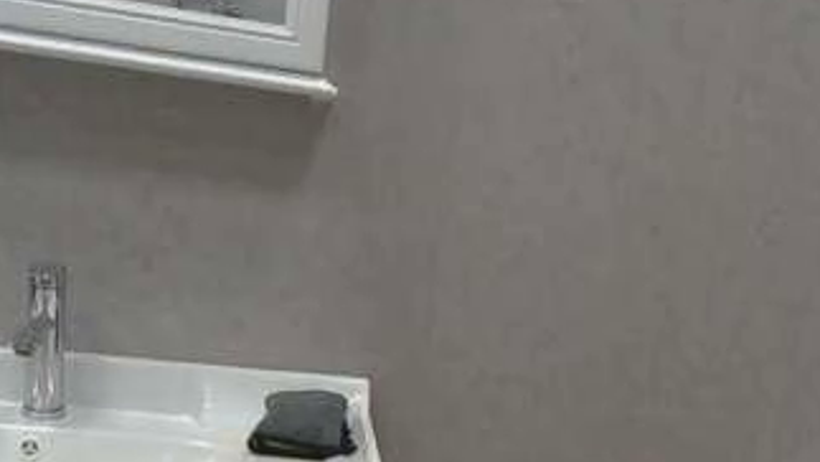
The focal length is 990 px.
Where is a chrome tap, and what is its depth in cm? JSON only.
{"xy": [44, 336], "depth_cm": 115.9}
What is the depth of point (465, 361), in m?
1.368
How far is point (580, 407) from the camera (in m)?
1.416
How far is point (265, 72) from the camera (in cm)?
113.6
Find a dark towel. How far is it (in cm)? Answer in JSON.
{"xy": [303, 425], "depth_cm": 117.9}
